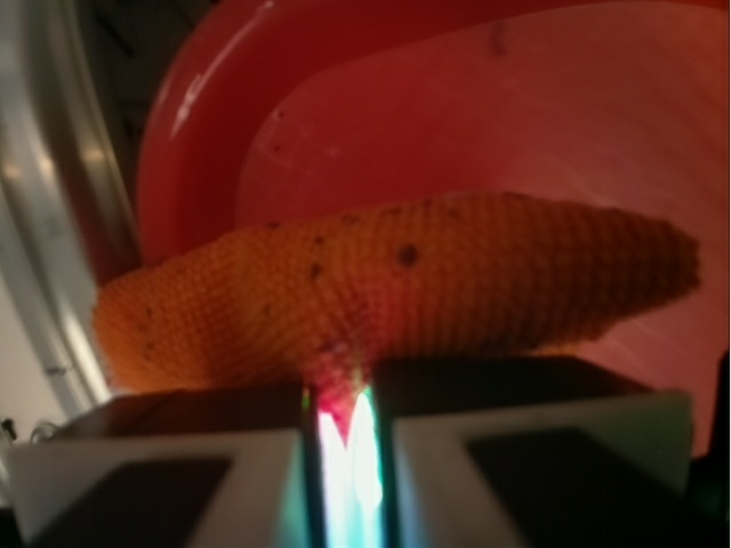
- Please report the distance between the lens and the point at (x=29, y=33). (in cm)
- Roughly 7.2 cm.
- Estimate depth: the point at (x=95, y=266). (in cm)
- The point at (x=95, y=266) sits about 8.4 cm away.
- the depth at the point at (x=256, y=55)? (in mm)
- Roughly 72 mm from the viewpoint.
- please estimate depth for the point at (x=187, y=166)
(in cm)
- 8.1 cm from the camera.
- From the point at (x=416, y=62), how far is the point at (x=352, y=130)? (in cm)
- Around 1.9 cm, point to point.
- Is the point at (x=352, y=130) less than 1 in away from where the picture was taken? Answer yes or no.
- no
